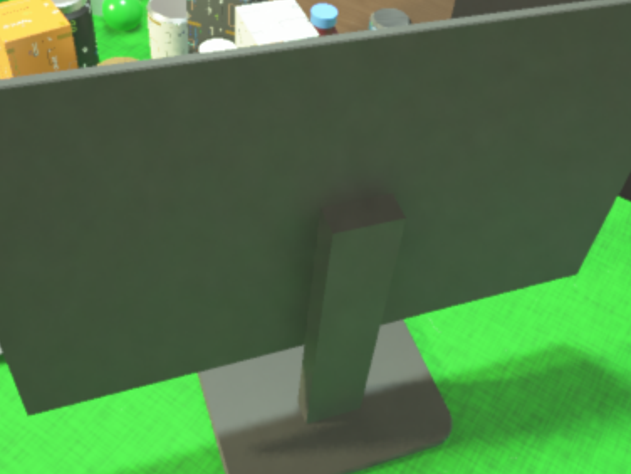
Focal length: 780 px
[INFO] range to the monitor seen at (296, 212) (mm): 543
[INFO] point (69, 392) distance to camera (mm): 613
[INFO] camera-to-point (601, 177) distance (mm): 641
[INFO] how much farther point (469, 7) is than point (88, 47) (mm): 1067
[INFO] further back: point (12, 291) or point (237, 325): point (237, 325)
[INFO] estimated depth of point (44, 56) (mm): 854
[INFO] true distance point (601, 177) to the monitor seen at (296, 212) (mm): 272
